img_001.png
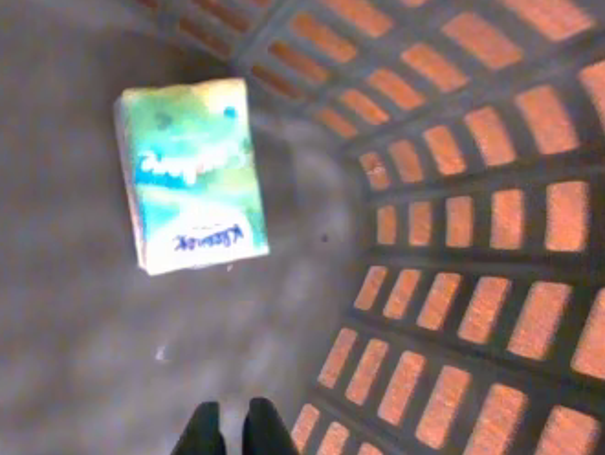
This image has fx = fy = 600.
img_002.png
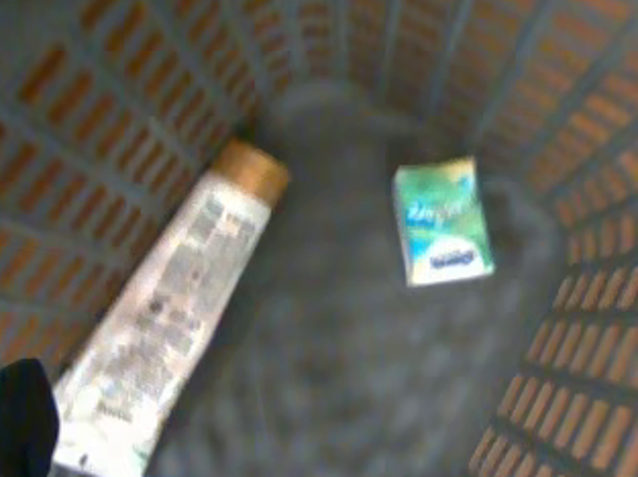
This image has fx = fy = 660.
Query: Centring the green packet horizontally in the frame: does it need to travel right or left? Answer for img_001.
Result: right
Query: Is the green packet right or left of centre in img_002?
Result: right
